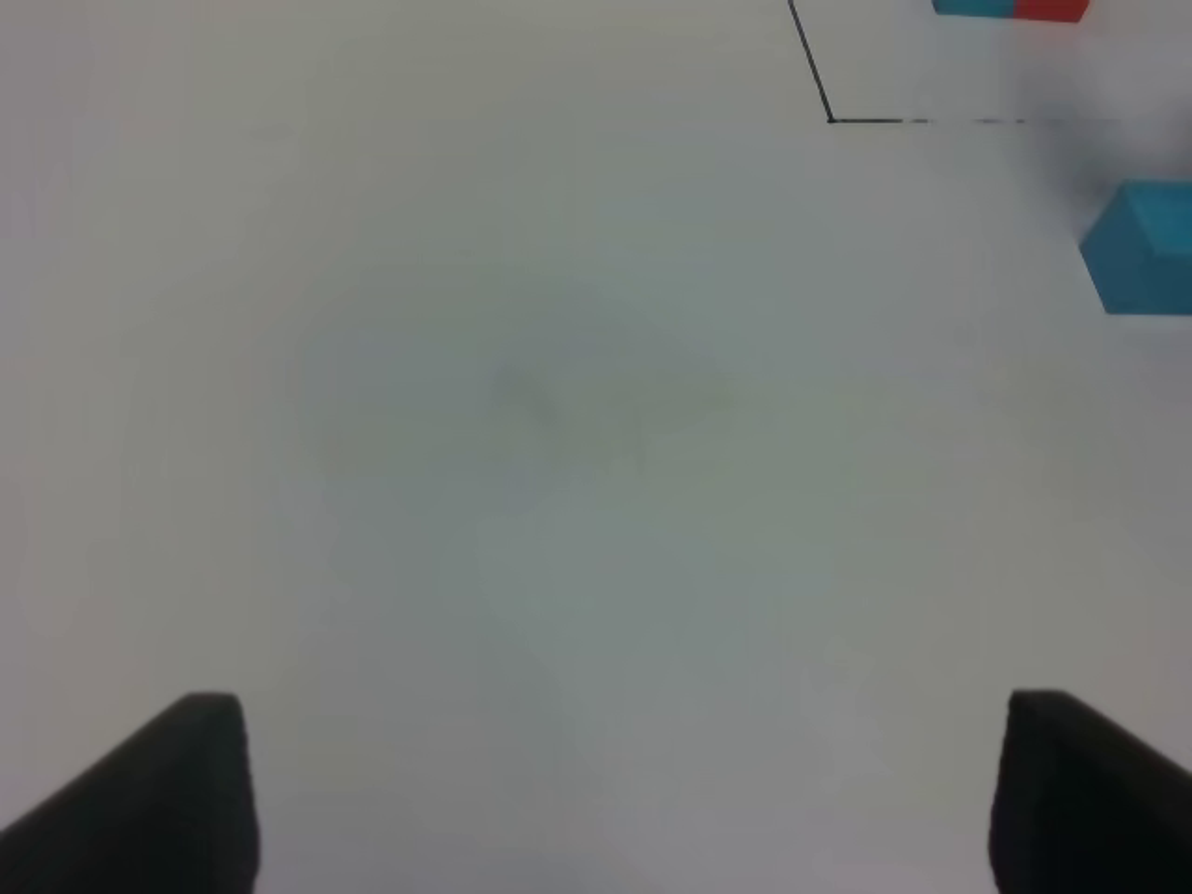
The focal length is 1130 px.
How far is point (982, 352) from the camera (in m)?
0.452
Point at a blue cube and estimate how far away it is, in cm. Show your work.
Location: (1140, 248)
Edges: (1136, 181), (1136, 313)
Apparent size = 313 − 181 = 132 px
Real size ≈ 5.3 cm
Depth = focal length × real size ÷ apparent size = 1130 × 5.3 ÷ 132 = 45.4 cm
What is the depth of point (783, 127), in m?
0.522
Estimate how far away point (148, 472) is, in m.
0.380
